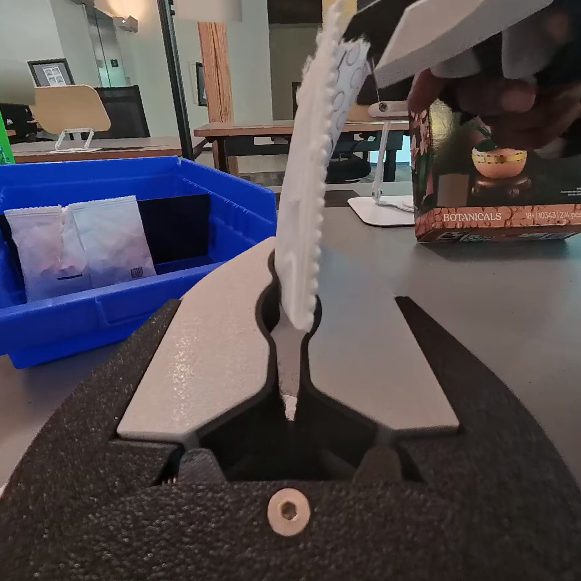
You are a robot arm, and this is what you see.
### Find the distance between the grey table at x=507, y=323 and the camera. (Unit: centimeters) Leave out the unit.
29.4

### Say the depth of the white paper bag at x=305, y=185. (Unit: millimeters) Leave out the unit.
77

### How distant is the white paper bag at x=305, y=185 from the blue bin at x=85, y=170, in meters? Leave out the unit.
0.466

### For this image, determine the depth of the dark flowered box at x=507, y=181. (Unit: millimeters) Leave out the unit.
400

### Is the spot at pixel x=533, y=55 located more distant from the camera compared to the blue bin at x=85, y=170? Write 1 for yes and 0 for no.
0

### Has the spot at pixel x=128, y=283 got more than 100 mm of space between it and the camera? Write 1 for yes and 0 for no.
1

